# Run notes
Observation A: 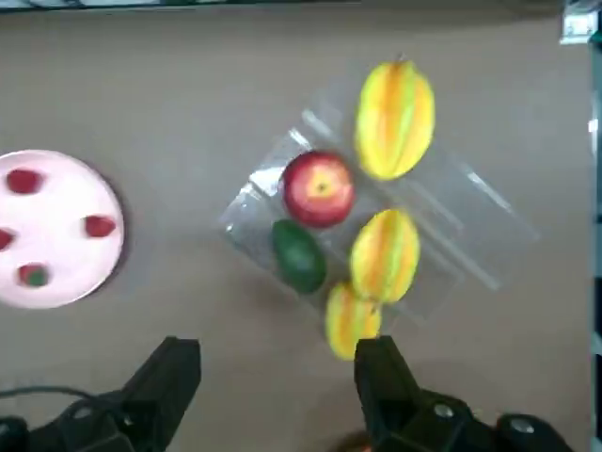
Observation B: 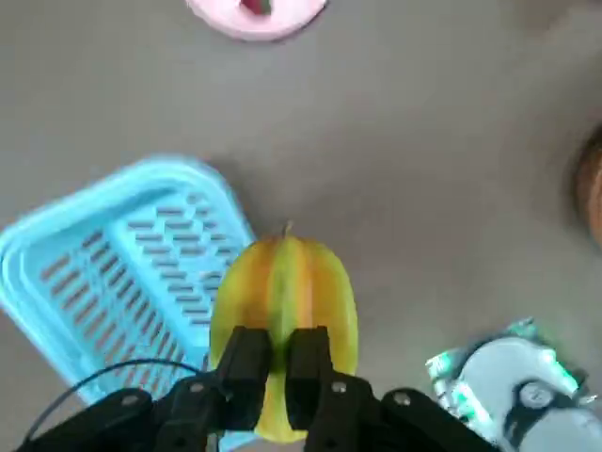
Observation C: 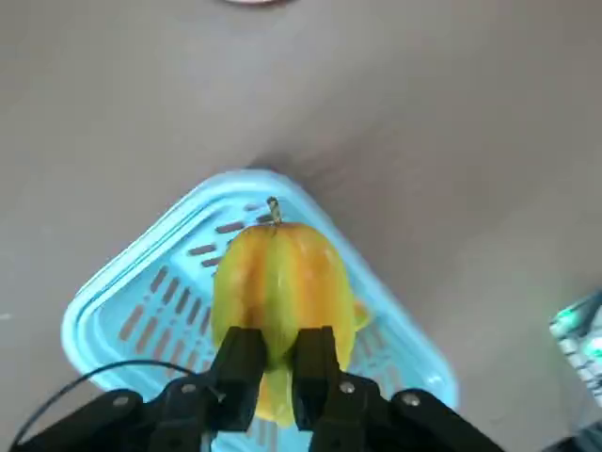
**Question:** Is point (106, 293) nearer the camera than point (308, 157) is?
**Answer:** yes

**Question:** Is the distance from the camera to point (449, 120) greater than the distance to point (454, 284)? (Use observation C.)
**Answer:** no

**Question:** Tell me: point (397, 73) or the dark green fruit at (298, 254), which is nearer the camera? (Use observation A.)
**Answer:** point (397, 73)

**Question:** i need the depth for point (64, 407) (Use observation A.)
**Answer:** 50.2 centimetres

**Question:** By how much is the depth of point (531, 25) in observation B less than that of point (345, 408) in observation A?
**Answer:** 9.4 centimetres

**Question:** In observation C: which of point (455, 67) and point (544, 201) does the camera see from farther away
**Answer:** point (544, 201)

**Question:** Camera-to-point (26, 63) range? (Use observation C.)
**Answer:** 36.3 centimetres

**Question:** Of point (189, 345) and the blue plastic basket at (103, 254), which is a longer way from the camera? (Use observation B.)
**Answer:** point (189, 345)

